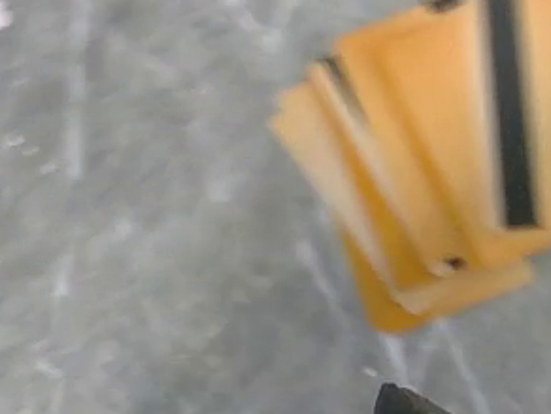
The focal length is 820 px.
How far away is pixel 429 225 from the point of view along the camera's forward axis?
285 mm

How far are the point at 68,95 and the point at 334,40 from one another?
0.323 ft

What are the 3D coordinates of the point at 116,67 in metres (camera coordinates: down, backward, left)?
(-0.051, -0.302, 0.059)

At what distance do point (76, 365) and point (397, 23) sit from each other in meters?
0.164

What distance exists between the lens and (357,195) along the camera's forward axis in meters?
0.290

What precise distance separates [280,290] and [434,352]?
57 millimetres

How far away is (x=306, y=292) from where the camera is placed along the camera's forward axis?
289 mm

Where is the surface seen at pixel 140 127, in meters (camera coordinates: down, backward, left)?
(-0.029, -0.298, 0.050)

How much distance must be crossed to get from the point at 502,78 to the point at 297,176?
0.076 m

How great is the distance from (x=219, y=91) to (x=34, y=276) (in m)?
0.095

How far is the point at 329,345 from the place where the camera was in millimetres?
286

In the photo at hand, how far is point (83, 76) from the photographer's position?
30.1 centimetres

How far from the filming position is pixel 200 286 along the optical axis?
28.9 cm

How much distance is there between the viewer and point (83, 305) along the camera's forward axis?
0.940 feet

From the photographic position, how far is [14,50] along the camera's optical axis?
30.3 cm

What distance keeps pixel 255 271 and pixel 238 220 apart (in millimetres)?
19

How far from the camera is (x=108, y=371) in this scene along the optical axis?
283mm

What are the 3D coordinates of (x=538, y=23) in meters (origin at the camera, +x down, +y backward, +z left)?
(-0.061, -0.297, -0.088)
